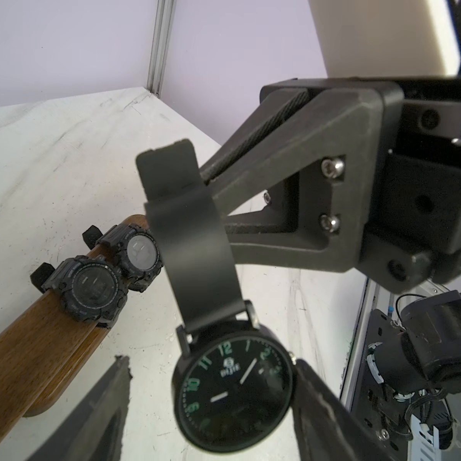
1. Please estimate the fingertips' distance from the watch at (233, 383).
About 1.9 centimetres
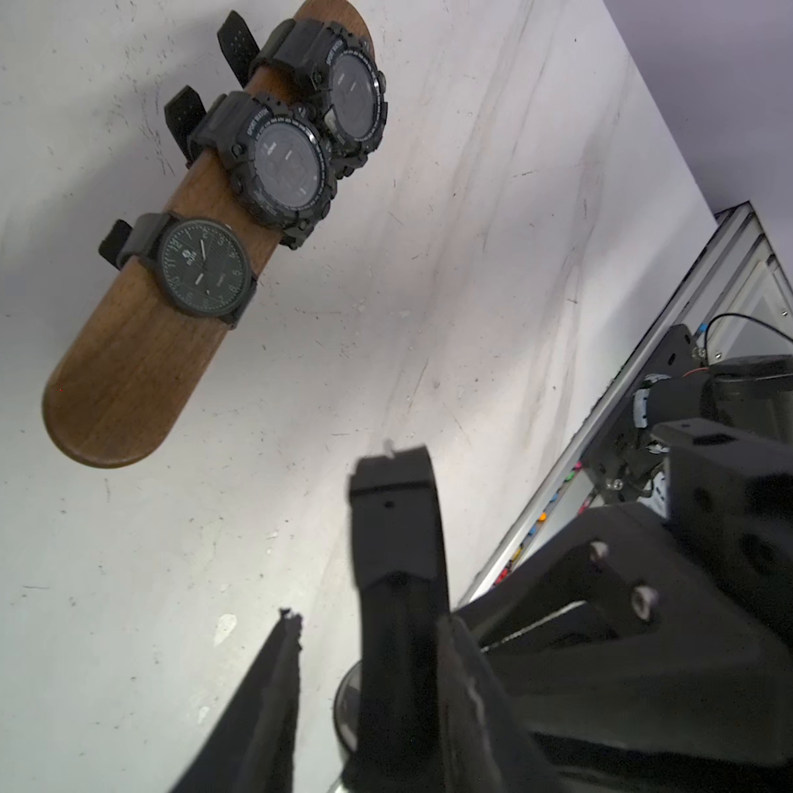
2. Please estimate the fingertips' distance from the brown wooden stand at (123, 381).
About 14.9 centimetres
